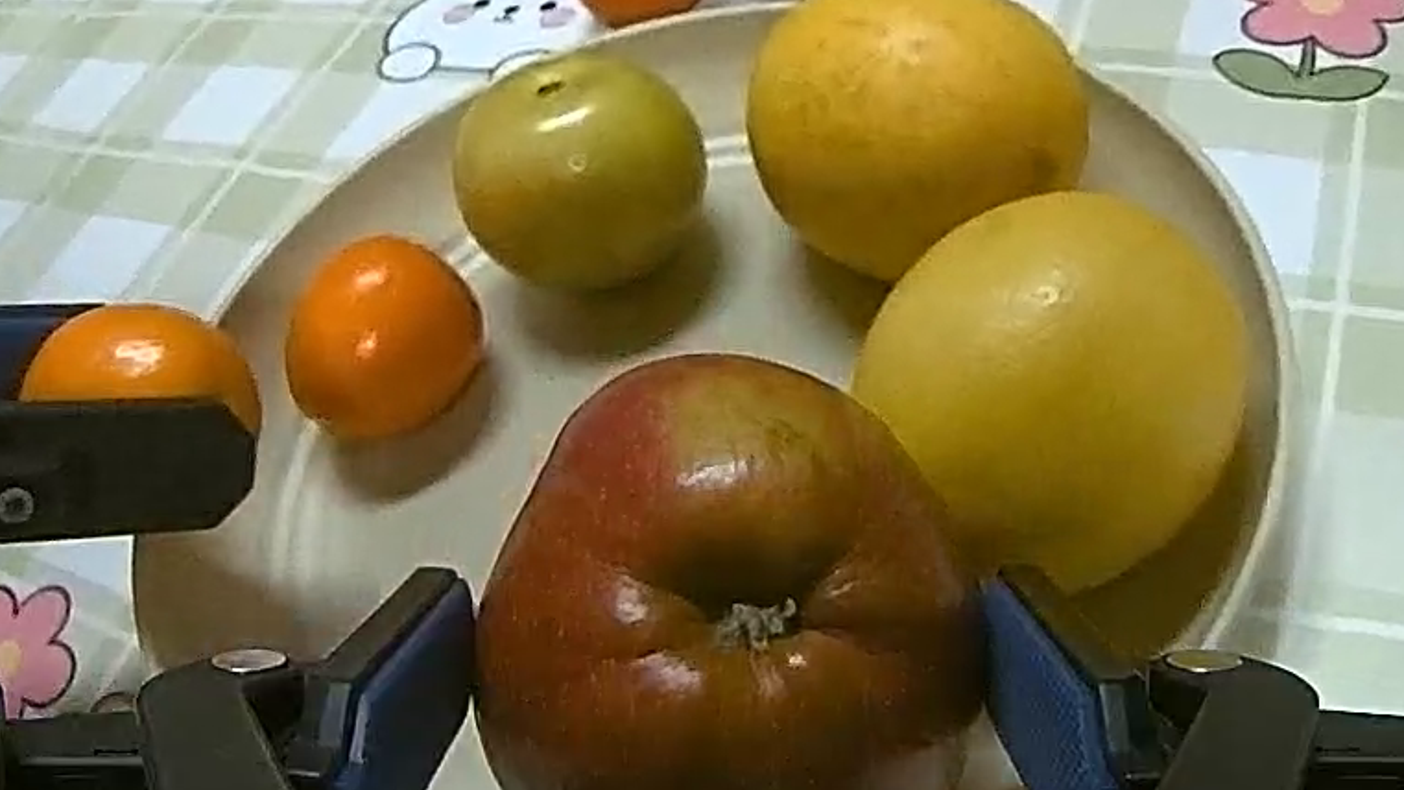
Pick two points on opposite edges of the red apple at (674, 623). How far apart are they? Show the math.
Actual span: about 5.2 cm
Opposite edges: (506, 539), (965, 769)
Apparent span = sqrt((965 - 506)^2 + (769 - 539)^2) = 513 px
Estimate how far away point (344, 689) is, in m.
0.108
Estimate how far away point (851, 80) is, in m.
0.241
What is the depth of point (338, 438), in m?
0.268
